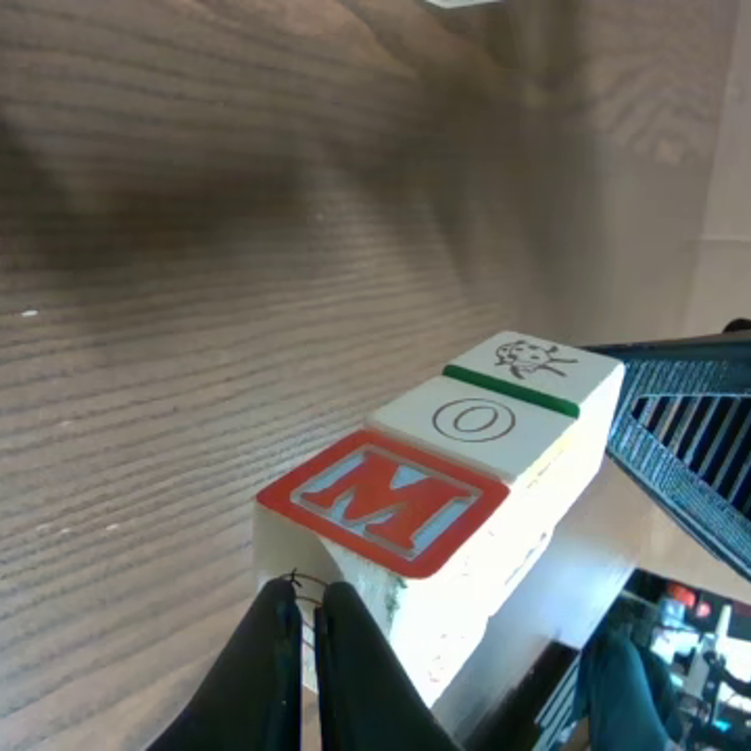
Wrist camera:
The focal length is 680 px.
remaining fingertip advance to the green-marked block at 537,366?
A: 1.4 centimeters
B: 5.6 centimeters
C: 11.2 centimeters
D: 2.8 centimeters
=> B
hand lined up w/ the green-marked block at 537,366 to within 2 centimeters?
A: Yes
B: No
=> B
